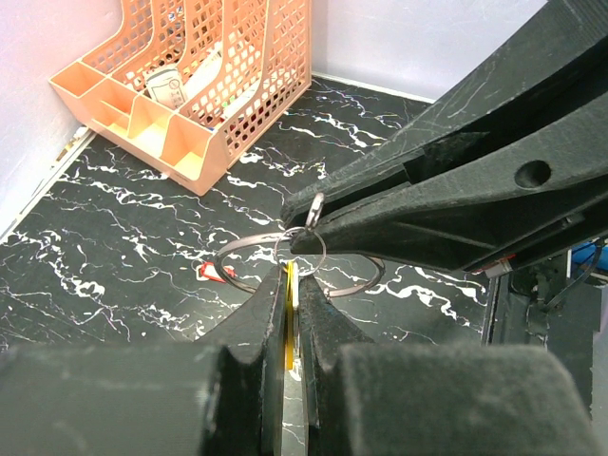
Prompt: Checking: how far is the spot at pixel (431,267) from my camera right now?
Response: 16 centimetres

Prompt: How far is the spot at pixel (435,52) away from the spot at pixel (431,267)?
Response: 62 centimetres

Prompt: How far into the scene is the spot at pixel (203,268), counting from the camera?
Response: 53 centimetres

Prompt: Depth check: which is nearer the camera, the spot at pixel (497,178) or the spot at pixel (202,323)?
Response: the spot at pixel (497,178)

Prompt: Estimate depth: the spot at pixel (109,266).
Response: 54 centimetres

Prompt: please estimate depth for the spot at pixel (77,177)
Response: 63 centimetres

